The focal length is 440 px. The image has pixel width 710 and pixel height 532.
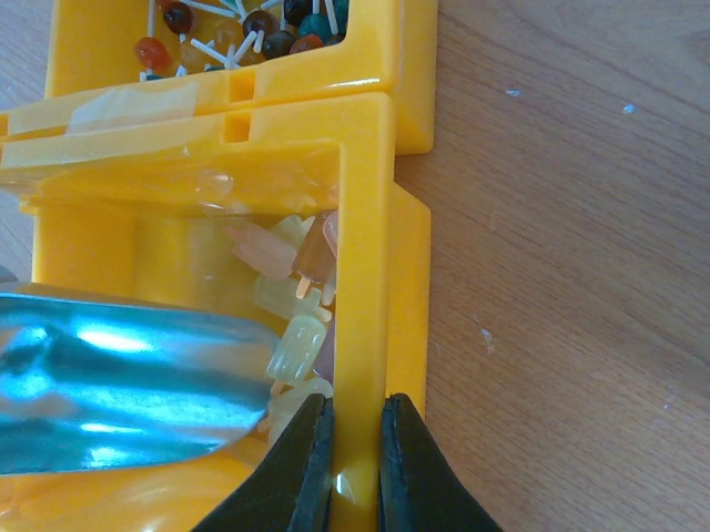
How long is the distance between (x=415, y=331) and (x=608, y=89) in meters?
0.10

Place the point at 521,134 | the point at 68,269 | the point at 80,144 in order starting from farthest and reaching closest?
the point at 68,269 → the point at 521,134 → the point at 80,144

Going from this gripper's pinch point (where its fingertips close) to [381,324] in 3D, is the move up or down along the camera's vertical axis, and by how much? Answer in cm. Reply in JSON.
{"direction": "up", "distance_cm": 2.3}

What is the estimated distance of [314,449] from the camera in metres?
0.07

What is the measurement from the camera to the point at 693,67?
127 millimetres

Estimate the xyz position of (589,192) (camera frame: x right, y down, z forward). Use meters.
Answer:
(0.074, -0.023, 0.136)

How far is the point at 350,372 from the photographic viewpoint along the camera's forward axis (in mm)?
81

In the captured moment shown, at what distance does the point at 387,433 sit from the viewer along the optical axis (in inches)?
2.96

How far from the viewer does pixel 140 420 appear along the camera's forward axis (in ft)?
0.47

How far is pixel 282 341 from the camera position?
16.6 cm

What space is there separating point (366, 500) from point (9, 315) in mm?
126

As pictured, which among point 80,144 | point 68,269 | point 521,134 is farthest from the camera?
point 68,269

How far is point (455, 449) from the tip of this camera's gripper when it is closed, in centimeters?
6.9

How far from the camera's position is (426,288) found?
0.15m

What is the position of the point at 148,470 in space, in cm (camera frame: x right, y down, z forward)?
(-7.3, 7.2, 15.1)

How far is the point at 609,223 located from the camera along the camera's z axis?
133mm

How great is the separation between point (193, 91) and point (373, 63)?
44 mm

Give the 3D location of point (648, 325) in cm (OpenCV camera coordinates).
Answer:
(8.7, 1.8, 12.8)

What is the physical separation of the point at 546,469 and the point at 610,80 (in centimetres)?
12.5

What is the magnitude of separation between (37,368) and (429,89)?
0.16m

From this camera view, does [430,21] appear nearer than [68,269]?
Yes

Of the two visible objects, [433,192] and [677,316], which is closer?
[677,316]

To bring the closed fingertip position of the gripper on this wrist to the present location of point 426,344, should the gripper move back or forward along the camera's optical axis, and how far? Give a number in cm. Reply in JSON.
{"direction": "forward", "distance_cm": 5.8}

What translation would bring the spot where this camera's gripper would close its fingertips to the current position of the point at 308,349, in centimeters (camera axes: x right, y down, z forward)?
(-1.8, -0.3, 6.6)

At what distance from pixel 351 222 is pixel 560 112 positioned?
99 millimetres

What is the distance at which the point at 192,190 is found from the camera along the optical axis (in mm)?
145

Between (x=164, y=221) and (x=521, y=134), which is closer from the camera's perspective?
(x=521, y=134)
